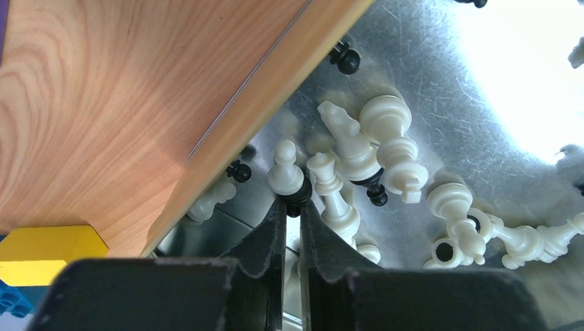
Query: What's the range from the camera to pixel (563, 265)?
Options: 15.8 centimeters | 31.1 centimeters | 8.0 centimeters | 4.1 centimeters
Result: 15.8 centimeters
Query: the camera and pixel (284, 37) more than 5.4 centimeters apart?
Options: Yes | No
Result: Yes
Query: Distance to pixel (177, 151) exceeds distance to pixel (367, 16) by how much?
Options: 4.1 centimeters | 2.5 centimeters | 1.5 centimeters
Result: 4.1 centimeters
